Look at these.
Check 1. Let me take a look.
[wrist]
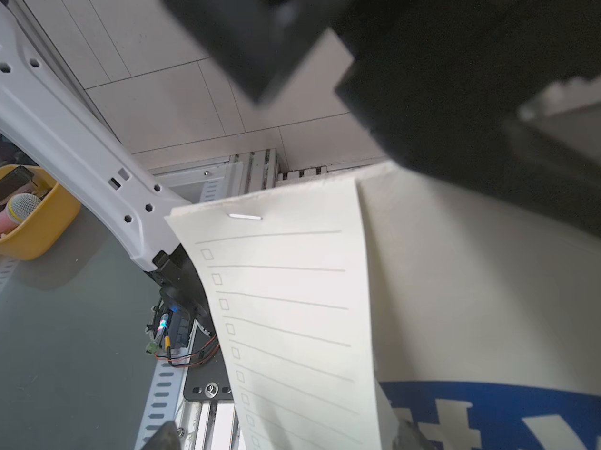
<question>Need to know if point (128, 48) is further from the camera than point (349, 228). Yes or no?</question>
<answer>Yes.</answer>
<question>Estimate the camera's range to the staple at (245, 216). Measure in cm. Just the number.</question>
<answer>10.9</answer>
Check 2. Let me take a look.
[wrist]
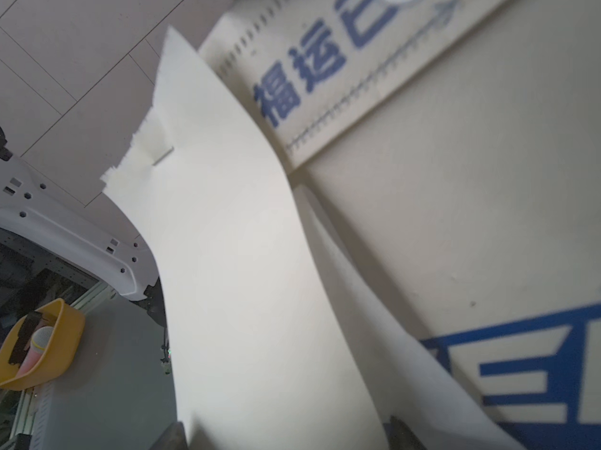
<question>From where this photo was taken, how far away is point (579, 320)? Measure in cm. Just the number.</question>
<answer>6.4</answer>
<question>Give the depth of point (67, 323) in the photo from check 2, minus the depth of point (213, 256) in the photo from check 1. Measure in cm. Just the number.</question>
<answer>53.9</answer>
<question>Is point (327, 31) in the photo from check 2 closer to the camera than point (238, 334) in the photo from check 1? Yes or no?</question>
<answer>Yes.</answer>
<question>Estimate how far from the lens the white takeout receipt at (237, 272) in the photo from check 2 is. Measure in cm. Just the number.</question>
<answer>8.3</answer>
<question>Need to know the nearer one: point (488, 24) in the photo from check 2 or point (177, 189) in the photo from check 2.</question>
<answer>point (488, 24) in the photo from check 2</answer>
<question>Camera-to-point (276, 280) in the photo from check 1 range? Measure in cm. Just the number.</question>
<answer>11.2</answer>
